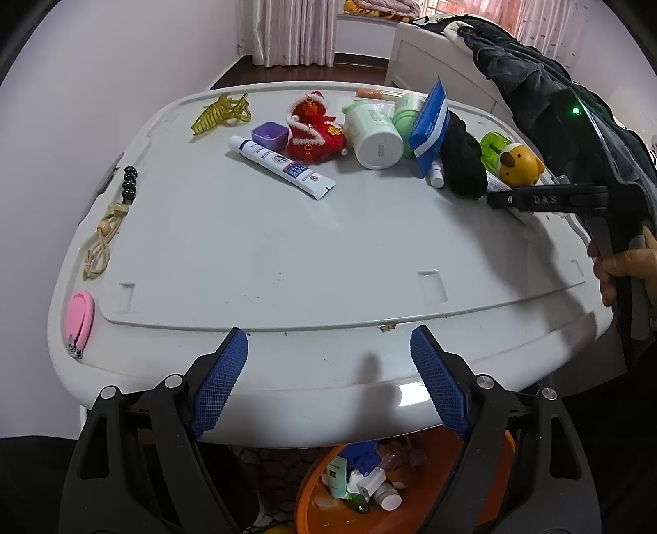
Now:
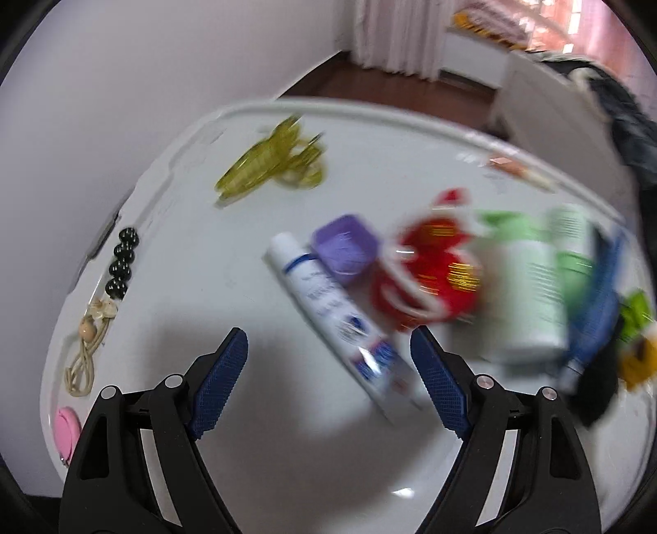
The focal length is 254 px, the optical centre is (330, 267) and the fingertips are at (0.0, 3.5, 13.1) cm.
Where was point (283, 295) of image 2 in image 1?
[241, 163]
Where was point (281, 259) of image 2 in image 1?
[236, 144]
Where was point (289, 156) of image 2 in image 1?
[230, 108]
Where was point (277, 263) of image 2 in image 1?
[234, 147]
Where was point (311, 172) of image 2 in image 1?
[244, 116]
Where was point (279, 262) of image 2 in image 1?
[235, 146]
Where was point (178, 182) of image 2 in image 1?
[156, 142]
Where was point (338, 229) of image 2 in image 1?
[264, 127]
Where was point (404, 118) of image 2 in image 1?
[302, 84]
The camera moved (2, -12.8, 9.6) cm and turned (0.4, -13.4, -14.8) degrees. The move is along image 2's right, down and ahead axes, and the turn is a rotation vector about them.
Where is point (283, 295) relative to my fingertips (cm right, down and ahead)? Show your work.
Match in image 1: (241, 163)
Lens distortion: too large to triangulate
Depth ≈ 13.8 cm
Right of the camera = (x - centre x) · depth / focal length = (283 - 330) · 13.8 / 254 = -2.6 cm
Down from the camera = (y - centre y) · depth / focal length = (295 - 267) · 13.8 / 254 = 1.5 cm
From the fingertips = (right, down, depth) - fingertips = (-2.6, 1.5, 13.8) - (0.0, 3.5, 13.1) = (-2.6, -2.0, 0.7) cm
Between the fingers? maybe
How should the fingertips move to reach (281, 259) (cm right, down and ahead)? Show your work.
Match in image 1: (236, 144)
Lens distortion: too large to triangulate
Depth ≈ 13.6 cm
Right of the camera = (x - centre x) · depth / focal length = (281 - 330) · 13.6 / 254 = -2.6 cm
Down from the camera = (y - centre y) · depth / focal length = (259 - 267) · 13.6 / 254 = -0.4 cm
From the fingertips = (right, down, depth) - fingertips = (-2.6, -0.4, 13.6) - (0.0, 3.5, 13.1) = (-2.6, -3.9, 0.5) cm
Between the fingers? no
